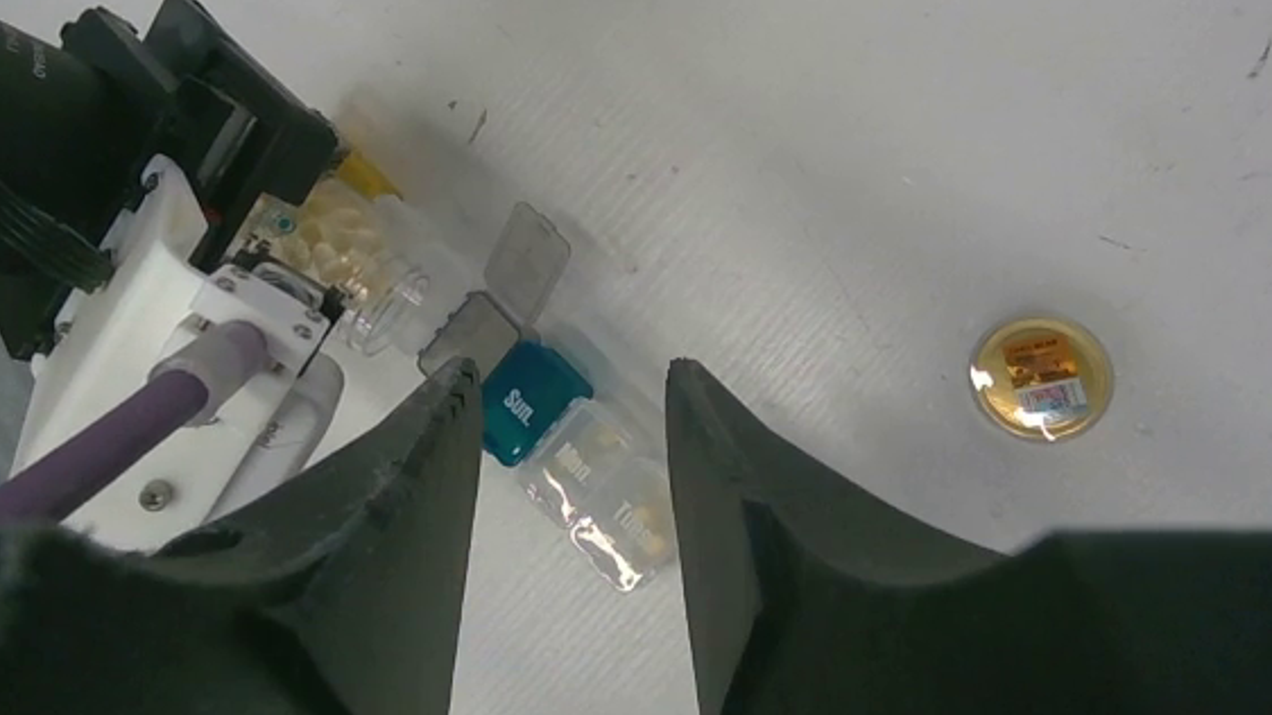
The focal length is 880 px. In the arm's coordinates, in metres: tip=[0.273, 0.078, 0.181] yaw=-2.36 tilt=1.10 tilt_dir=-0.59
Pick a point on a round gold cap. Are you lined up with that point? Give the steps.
Round gold cap: pixel (1040, 369)
Where the gripper would land if lowered vertically: (753, 405)
Gap right in the picture ≈ 0.088 m
Gap up in the picture ≈ 0.010 m
Picture right, in the arm's axes = (cos(yaw), sin(yaw)) = (cos(-2.36), sin(-2.36)) = (-0.710, -0.704)
Picture up, in the arm's axes = (-sin(yaw), cos(yaw)) = (0.704, -0.710)
Move = gap right × picture right + gap up × picture up = 0.088 × (-0.710, -0.704) + 0.010 × (0.704, -0.710) = (-0.055, -0.069) m
Goal = tip + move = (0.273, 0.078) + (-0.055, -0.069) = (0.218, 0.009) m
Distance to move = √((-0.055)² + (-0.069)²) = 0.088 m
Lined up (within 0.02 m)? 0.088 ≥ 0.02, so no
